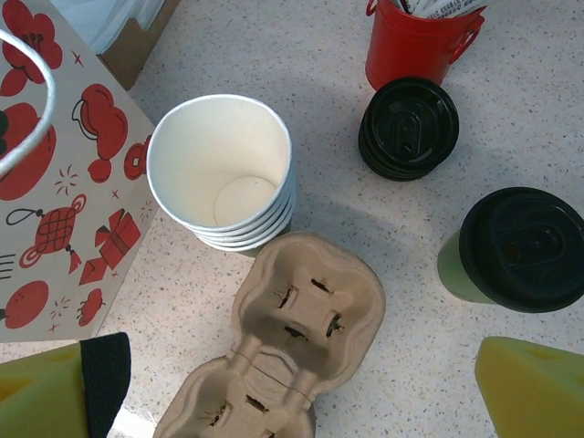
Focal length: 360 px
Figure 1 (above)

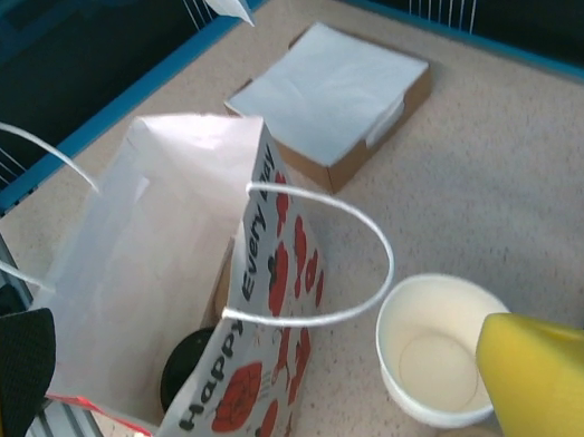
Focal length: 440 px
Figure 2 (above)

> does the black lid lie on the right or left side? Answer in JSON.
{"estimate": "left"}
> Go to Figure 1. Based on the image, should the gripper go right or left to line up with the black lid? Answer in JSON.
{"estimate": "right"}
